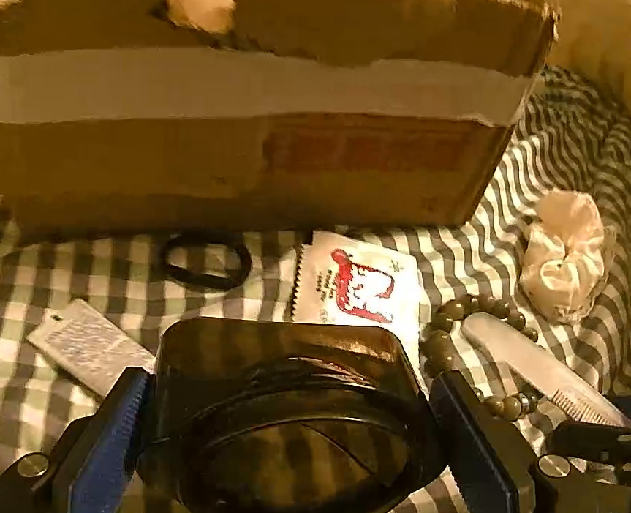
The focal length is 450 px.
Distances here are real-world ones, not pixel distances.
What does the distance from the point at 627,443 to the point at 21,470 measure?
0.207m

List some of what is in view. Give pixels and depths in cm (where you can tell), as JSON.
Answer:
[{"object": "black hair tie", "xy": [206, 263]}, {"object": "torn cardboard box", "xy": [235, 123], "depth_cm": 17.1}, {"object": "dark translucent container", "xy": [286, 415], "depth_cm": 8.6}, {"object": "small white packet", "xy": [91, 341], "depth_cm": 17.0}]

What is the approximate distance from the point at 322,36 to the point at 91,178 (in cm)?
11.1

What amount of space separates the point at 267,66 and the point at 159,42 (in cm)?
4.0

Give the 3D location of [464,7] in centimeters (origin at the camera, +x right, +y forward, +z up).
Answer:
(5.9, 15.0, 9.7)

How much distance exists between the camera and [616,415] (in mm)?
189

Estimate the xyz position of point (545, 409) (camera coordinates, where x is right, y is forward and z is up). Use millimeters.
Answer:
(122, 205, -80)

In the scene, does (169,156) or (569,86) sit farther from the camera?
(569,86)

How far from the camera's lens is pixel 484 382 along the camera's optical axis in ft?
0.692

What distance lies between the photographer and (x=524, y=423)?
0.200 m

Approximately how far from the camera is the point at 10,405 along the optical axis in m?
0.129

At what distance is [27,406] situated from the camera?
0.134 metres

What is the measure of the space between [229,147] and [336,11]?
7.2cm

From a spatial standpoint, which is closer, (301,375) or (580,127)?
(301,375)

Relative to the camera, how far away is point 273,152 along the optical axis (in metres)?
0.190

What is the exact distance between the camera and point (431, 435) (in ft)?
0.312

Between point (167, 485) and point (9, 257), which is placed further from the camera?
point (9, 257)

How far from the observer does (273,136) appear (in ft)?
0.600
